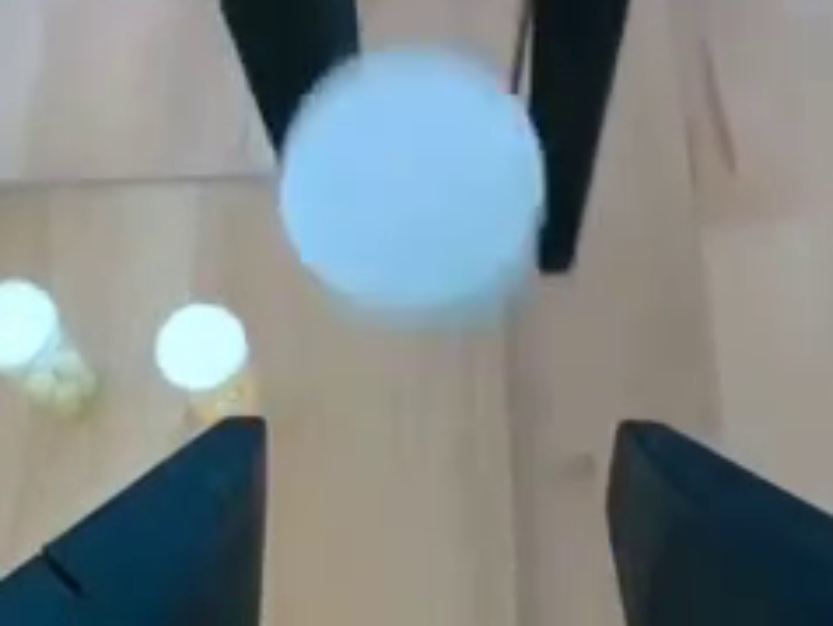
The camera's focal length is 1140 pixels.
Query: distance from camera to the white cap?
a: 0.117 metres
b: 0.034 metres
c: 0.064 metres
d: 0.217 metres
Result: a: 0.117 metres
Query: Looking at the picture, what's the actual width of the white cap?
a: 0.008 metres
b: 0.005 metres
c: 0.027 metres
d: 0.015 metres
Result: c: 0.027 metres
